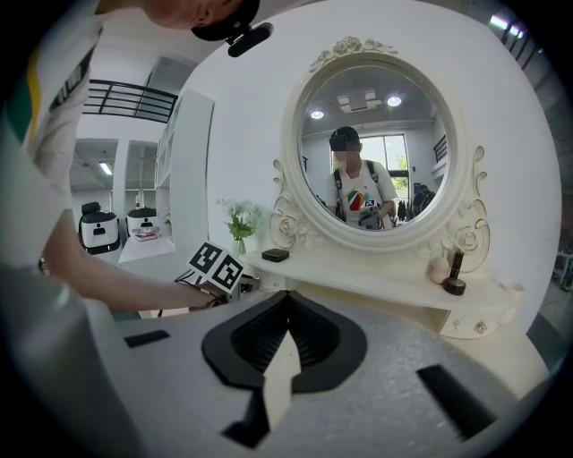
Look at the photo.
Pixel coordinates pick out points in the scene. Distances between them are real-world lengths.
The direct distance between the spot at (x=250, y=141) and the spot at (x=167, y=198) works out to 46.5 inches.
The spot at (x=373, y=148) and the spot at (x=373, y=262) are 12.3 inches apart.
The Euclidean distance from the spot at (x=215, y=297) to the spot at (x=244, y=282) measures 3.3 inches.
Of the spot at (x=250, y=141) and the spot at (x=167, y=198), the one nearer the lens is the spot at (x=250, y=141).
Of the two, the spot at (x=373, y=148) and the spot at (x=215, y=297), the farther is the spot at (x=373, y=148).
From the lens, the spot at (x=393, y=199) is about 11.5 inches away.
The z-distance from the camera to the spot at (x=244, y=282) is 11.5 inches.
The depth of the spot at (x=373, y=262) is 12.4 inches.
